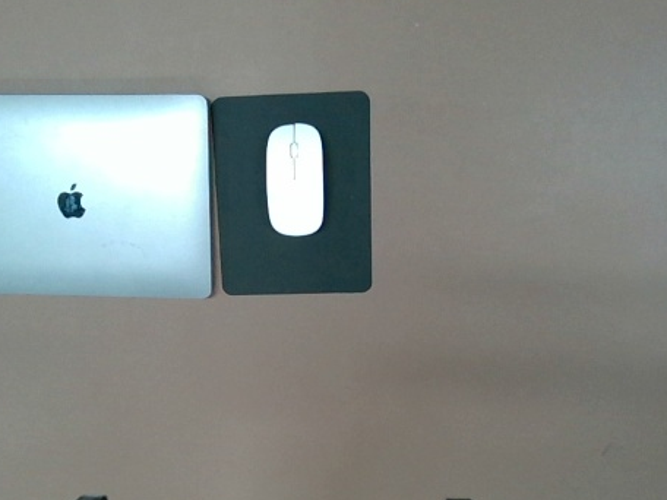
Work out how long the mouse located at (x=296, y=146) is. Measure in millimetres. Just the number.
115
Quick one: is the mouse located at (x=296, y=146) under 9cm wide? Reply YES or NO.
YES
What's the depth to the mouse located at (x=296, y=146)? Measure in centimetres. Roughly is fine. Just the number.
59
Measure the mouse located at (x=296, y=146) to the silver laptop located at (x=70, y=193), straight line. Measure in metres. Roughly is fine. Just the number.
0.25
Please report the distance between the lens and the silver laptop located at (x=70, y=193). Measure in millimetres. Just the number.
608
